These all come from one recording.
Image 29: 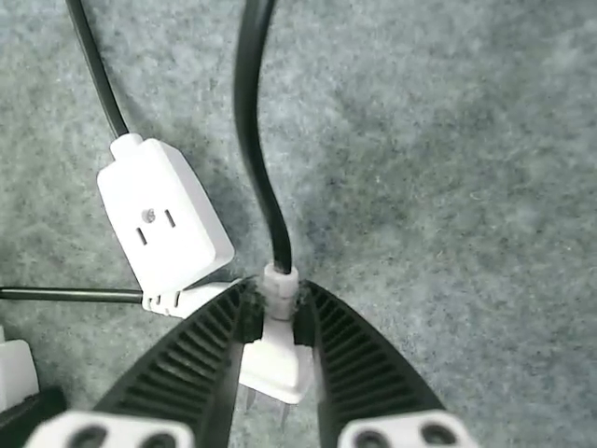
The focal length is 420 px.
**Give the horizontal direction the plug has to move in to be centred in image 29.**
right

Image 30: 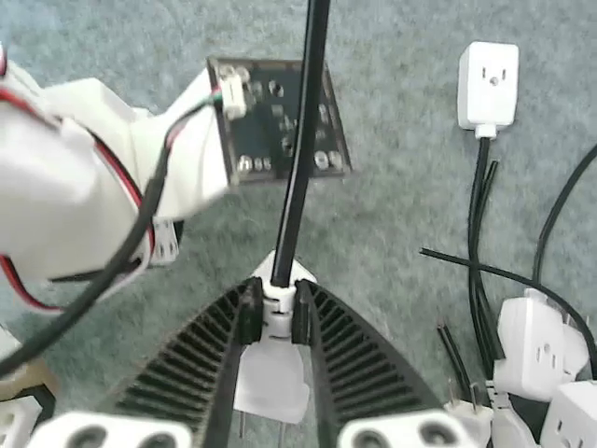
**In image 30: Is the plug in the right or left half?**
right

